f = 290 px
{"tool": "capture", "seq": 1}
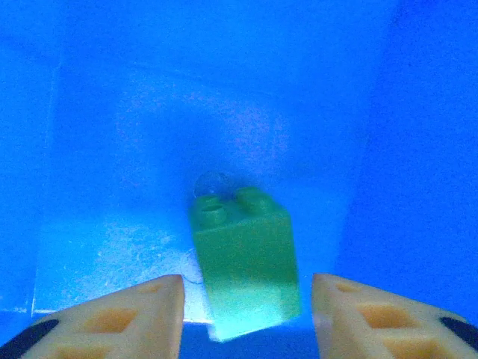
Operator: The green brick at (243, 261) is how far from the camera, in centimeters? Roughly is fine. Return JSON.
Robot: {"answer_cm": 9}
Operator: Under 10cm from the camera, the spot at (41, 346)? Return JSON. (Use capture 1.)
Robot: {"answer": true}
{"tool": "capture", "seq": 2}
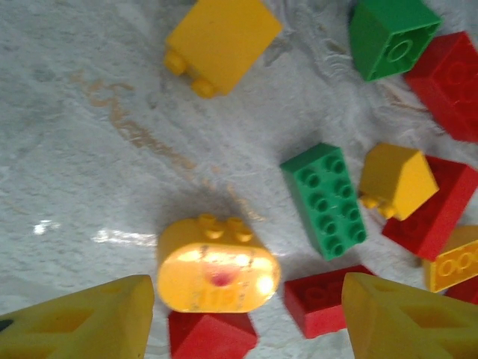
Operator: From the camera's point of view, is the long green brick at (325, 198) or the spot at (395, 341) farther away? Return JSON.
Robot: {"answer": "long green brick at (325, 198)"}
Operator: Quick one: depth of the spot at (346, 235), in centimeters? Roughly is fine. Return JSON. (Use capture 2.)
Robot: {"answer_cm": 18}
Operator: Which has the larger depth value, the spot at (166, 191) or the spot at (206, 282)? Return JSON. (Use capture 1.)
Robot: {"answer": "spot at (166, 191)"}
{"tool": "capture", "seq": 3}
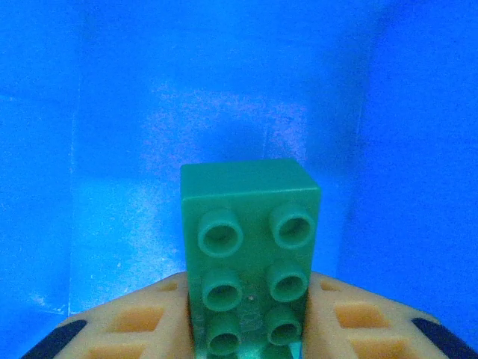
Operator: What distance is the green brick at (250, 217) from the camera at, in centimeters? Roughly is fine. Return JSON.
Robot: {"answer_cm": 7}
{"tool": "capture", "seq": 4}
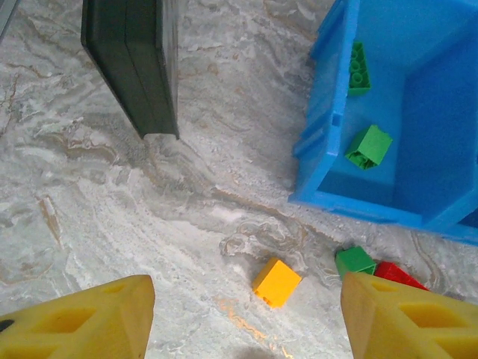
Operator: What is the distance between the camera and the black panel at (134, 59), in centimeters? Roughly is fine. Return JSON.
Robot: {"answer_cm": 18}
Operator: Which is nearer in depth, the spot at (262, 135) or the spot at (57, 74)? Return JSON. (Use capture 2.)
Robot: {"answer": "spot at (57, 74)"}
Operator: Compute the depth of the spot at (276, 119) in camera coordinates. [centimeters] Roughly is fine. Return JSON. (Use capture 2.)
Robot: {"answer_cm": 17}
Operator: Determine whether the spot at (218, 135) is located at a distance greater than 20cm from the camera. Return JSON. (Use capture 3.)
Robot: {"answer": false}
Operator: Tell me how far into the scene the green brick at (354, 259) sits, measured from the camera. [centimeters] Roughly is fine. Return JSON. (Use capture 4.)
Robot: {"answer_cm": 33}
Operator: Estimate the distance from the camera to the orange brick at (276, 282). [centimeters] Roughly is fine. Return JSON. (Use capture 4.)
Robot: {"answer_cm": 30}
